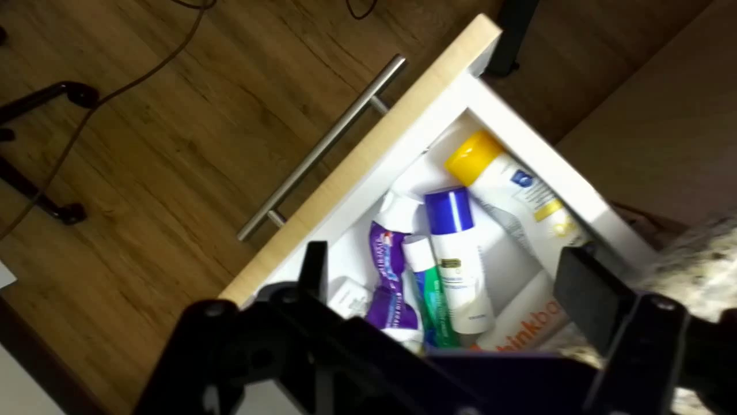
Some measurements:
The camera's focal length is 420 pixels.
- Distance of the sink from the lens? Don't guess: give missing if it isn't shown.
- missing
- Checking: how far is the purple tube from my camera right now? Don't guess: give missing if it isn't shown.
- 37.2 cm
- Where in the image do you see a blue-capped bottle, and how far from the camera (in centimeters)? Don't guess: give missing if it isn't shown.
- (458, 271), 35.0 cm
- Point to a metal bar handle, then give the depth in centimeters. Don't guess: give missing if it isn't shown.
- (325, 147), 33.3 cm
